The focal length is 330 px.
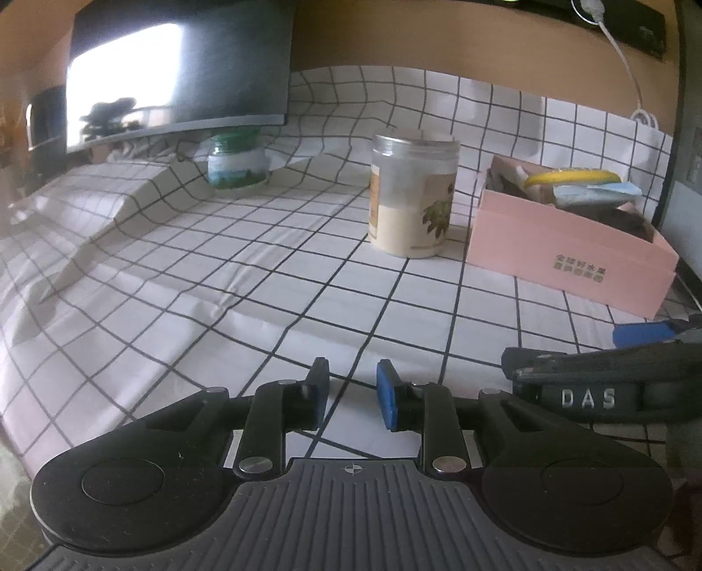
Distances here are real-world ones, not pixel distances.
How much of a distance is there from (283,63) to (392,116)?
0.17 metres

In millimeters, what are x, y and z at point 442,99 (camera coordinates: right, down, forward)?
(122, -261, 386)

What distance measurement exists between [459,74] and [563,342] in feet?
1.30

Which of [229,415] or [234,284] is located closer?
[229,415]

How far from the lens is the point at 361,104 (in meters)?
0.44

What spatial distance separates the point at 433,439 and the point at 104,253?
14.19 inches

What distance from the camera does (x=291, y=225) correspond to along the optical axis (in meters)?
0.32

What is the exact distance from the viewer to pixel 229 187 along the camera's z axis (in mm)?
375

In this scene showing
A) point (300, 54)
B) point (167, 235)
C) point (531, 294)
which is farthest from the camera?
point (300, 54)

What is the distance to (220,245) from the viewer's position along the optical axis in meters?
0.29

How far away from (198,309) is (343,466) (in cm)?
18.2

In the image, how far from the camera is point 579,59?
0.29 metres

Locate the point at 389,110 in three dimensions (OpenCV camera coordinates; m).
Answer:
(0.054, -0.265, 0.430)

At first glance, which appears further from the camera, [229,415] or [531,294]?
[531,294]

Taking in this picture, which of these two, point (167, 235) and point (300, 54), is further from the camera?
point (300, 54)

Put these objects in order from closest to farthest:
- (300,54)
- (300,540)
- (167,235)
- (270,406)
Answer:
(300,540) → (270,406) → (167,235) → (300,54)

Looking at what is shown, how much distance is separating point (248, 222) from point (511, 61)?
422mm

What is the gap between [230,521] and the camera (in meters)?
0.04

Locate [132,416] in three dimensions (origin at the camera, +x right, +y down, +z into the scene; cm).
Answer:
(-11.6, 6.6, 13.5)

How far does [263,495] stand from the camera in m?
0.05

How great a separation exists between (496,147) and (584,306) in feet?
0.94

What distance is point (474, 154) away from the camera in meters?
0.42

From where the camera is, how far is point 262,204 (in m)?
0.38
